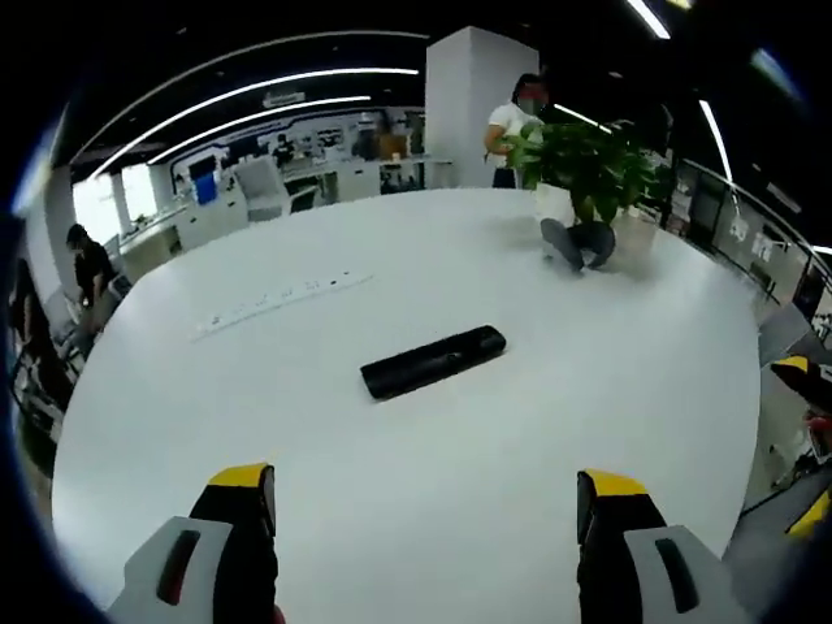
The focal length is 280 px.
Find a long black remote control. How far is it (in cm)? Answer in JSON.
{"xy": [432, 362], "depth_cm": 26.4}
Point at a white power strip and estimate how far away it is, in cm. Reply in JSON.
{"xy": [280, 302], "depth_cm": 36.6}
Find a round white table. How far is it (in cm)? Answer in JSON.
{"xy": [390, 507], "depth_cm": 16.8}
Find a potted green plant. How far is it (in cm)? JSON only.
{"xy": [592, 163], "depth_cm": 37.8}
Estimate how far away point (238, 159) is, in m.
3.13
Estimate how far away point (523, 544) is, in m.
0.14
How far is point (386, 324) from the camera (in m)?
0.33
